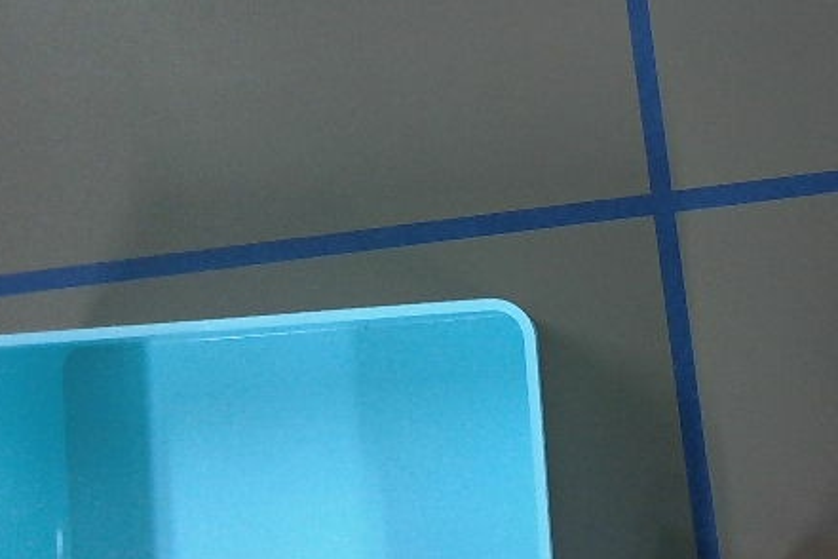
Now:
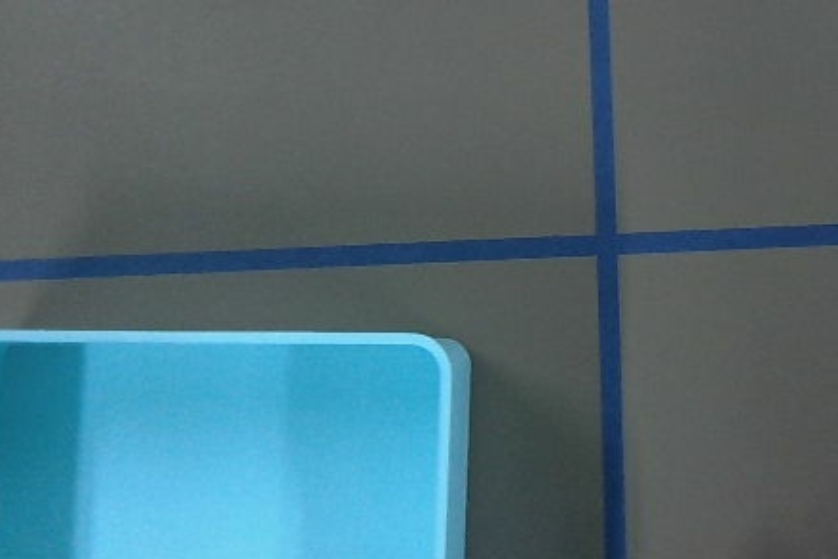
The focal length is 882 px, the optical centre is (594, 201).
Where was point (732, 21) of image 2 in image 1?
out of view
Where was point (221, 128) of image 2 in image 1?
[262, 117]
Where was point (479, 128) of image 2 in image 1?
[524, 96]
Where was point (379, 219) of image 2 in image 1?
[431, 196]
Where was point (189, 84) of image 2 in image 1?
[225, 76]
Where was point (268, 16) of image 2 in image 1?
out of view
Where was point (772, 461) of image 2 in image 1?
out of view
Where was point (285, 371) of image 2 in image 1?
[353, 356]
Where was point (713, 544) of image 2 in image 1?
[796, 493]
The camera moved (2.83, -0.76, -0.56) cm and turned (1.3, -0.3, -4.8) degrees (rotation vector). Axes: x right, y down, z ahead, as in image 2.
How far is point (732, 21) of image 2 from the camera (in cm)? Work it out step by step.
Same point in image 1: out of view, so can't triangulate
Depth by eye ~ 42.7 cm
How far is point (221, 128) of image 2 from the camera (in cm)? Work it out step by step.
Same point in image 1: (262, 117)
Lens distortion: small
Corrected for the turn = (262, 117) rotated by (-1.3, 0.3, 4.8) degrees = (275, 110)
Disparity in x = 275 - 221 = 54 px
Pixels from centre = 275 - 594 = -319 px
Depth = (focal length * move right - pixels from centre * move ahead) / disparity = (882 * 2.83 - (-319) * (-0.56)) / 54 = (2496.06 - 178.64) / 54 = 2317.42 / 54 = 42.9 cm
